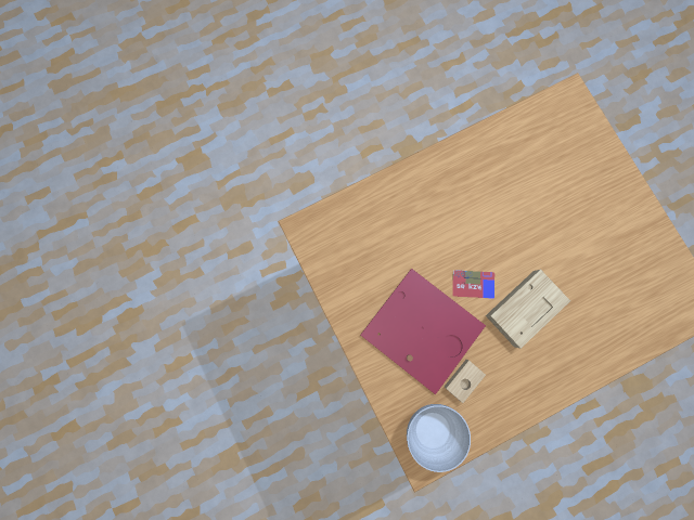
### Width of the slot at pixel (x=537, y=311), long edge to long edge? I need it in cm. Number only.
3

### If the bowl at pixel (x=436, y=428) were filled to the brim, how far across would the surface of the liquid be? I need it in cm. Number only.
11

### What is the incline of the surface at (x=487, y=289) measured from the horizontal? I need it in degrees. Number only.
0

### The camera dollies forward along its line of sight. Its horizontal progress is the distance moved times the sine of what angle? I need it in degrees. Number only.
7

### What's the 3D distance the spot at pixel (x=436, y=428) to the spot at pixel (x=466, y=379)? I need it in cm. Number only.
11

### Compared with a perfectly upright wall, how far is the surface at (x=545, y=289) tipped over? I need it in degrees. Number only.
90

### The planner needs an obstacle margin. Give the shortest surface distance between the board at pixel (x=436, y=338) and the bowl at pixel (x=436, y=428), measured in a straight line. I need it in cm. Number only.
2

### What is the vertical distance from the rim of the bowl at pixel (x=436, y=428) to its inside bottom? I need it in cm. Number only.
5

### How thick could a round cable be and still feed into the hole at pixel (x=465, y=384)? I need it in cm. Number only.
2

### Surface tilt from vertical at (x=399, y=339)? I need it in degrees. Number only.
90

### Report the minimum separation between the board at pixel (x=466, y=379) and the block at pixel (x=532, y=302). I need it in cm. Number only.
8

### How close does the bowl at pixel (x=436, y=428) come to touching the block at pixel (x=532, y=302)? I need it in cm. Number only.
18

